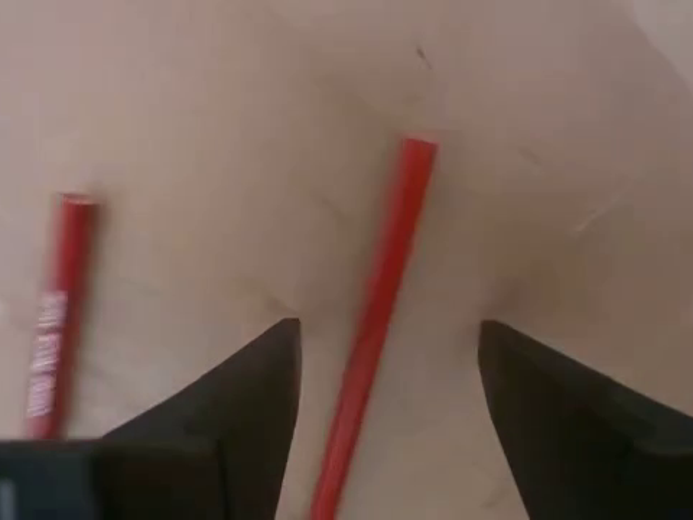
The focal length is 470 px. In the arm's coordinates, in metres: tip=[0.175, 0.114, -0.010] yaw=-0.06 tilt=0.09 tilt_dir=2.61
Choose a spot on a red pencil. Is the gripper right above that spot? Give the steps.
Red pencil: pixel (62, 296)
Going straight down, the gripper lands at: (401, 337)
Error right in the image ~ -0.079 m
Error up in the image ~ 0.009 m
Image right, in the arm's axes = (cos(yaw), sin(yaw)) = (cos(-0.06), sin(-0.06)) = (0.998, -0.060)
Image up, in the arm's axes = (-sin(yaw), cos(yaw)) = (0.060, 0.998)
Move = error right * image right + error up * image up = -0.079 * (0.998, -0.060) + 0.009 * (0.060, 0.998) = (-0.078, 0.014) m
New position = tip + move = (0.175, 0.114) + (-0.078, 0.014) = (0.097, 0.128) m
Distance to move = sqrt((-0.078)**2 + 0.014**2) = 0.079 m
Lined up (within 0.02 m)? 0.079 >= 0.02, so no
